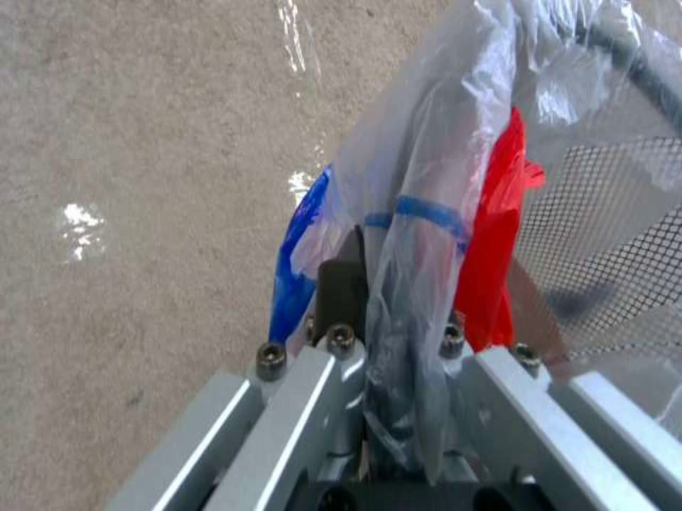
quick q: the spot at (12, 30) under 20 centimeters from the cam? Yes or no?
No.
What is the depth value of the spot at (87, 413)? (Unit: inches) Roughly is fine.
12
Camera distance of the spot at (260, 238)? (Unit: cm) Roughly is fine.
39
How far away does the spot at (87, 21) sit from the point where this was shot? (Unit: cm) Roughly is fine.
36
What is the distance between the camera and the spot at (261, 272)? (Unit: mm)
383
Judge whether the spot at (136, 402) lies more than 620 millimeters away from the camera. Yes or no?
No.
